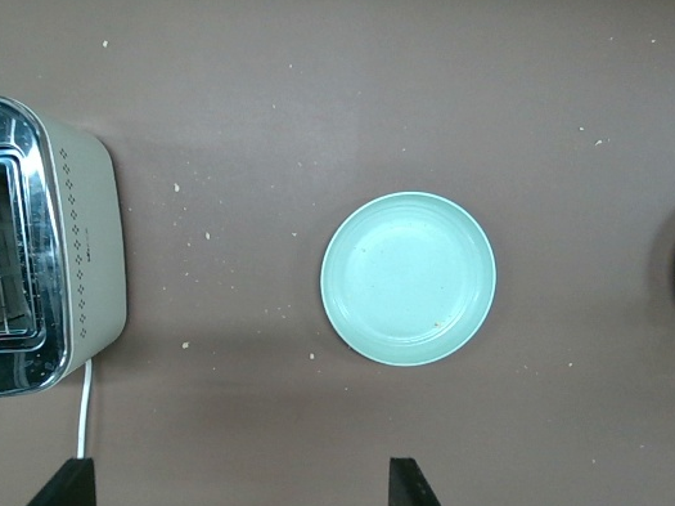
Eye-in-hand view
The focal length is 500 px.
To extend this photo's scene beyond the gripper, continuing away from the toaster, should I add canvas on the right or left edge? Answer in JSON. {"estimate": "right"}
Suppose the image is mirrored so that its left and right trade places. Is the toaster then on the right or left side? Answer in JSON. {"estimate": "right"}
